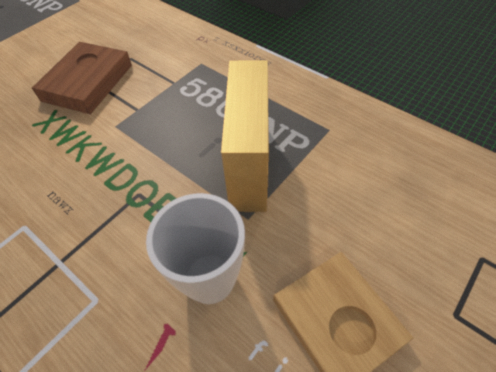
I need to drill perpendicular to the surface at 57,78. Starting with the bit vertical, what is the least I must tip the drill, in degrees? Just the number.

0

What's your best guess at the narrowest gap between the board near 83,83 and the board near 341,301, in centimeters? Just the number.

24.9

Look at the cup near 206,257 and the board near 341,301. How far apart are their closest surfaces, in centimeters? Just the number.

2.6

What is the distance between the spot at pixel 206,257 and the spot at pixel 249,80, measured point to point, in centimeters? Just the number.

13.1

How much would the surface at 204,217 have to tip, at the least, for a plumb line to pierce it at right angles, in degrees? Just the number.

84

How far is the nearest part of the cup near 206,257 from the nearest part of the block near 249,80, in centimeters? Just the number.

3.0

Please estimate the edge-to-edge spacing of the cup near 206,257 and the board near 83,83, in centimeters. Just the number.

18.8

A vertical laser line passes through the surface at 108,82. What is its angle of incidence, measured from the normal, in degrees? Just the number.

90

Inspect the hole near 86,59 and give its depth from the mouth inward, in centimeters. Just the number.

0.3

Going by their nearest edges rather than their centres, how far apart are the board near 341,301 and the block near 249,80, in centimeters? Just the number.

6.0

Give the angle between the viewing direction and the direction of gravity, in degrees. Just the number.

35

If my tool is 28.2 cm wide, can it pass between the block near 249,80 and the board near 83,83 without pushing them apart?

nope

